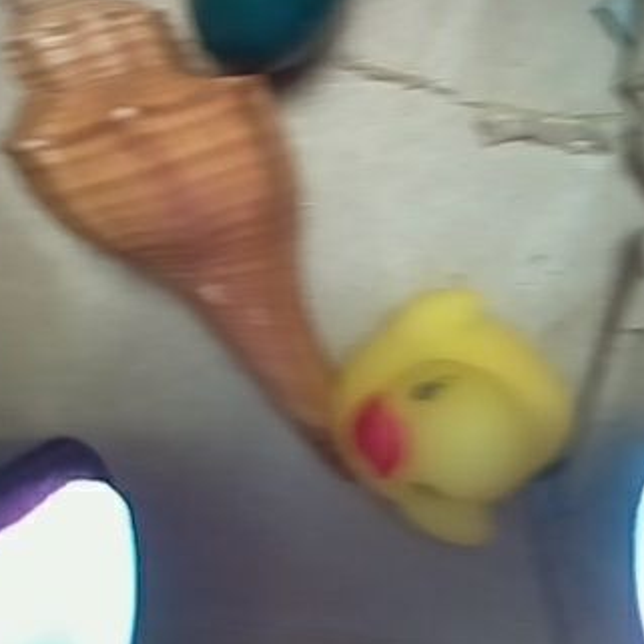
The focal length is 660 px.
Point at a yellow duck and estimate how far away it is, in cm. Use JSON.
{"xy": [452, 412], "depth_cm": 8.5}
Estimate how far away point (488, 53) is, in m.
0.105
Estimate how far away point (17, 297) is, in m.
0.098
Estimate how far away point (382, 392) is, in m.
0.088
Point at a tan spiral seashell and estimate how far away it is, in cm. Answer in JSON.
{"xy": [155, 177], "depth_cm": 7.8}
